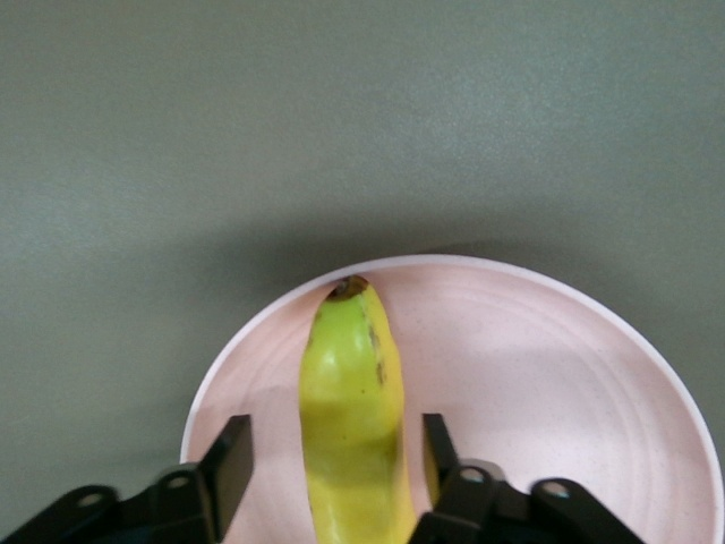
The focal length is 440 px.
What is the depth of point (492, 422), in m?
0.175
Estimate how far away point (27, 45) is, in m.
0.172
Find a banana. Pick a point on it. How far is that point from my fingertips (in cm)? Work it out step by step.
Where the fingertips would meet: at (336, 433), depth ≈ 16.4 cm
Banana: at (352, 425), depth ≈ 14.3 cm
Forward = object depth - fingertip depth = 14.3 - 16.4 = -2.1 cm
Right of the fingertips ≈ 0.7 cm
Down from the fingertips ≈ -1.0 cm
Distance = √(forward² + right² + down²) = √((-2.1)² + 0.7² + (-1.0)²) = 2.4 cm
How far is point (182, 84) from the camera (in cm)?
16.8
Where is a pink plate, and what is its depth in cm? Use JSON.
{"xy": [544, 374], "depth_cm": 16.7}
